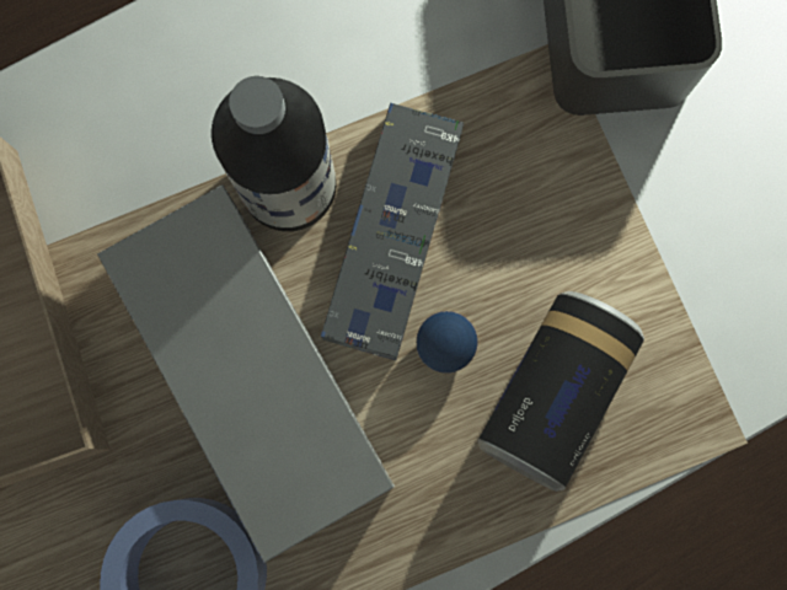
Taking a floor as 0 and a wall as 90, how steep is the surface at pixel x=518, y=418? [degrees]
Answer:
34°.
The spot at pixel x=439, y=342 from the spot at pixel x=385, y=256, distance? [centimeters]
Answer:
7.4 centimeters.
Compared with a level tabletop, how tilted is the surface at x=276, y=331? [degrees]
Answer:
0°.
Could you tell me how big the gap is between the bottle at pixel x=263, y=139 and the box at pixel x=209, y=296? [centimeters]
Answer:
0.6 centimeters.
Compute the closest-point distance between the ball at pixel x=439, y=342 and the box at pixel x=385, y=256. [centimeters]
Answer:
0.9 centimeters.
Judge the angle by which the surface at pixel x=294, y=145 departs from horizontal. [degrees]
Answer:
60°.
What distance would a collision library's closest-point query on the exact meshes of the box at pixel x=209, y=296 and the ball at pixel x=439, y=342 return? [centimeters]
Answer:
5.9 centimeters.
